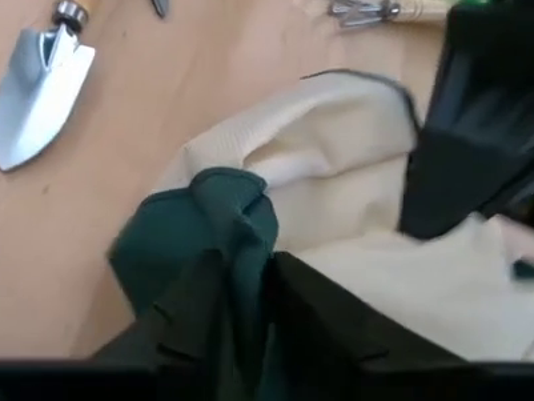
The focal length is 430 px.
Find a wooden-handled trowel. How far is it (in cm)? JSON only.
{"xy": [32, 104], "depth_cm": 17.9}
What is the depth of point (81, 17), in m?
0.197
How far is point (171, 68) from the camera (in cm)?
22.3
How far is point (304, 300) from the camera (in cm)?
7.8
